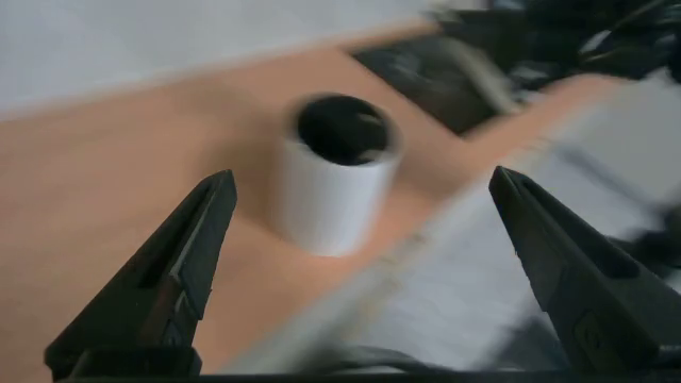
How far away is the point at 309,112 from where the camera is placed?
1.375 feet

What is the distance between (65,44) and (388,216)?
661 millimetres

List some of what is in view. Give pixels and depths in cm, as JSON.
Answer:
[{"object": "holder", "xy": [325, 209], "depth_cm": 43.2}, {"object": "counter", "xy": [97, 182], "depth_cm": 53.8}]

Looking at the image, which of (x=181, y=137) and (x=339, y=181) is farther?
(x=181, y=137)

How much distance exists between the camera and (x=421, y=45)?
1064 millimetres

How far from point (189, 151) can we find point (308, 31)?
0.563 meters

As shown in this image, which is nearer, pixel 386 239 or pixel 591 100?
pixel 386 239

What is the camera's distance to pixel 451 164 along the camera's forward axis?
72.9cm

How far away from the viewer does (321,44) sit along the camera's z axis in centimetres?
95.8

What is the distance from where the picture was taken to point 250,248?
51.4 cm

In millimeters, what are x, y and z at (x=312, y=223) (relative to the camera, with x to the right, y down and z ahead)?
(-36, 37, 461)

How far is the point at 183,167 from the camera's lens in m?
0.588

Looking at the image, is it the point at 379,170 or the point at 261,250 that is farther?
the point at 261,250

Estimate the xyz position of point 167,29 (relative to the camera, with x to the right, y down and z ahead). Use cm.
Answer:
(-35.9, -34.9, 71.9)

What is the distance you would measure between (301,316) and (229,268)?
0.123 m

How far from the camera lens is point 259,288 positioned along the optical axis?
47.8 centimetres

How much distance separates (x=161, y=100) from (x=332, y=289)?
0.510 m

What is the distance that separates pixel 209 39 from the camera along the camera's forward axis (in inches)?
31.40
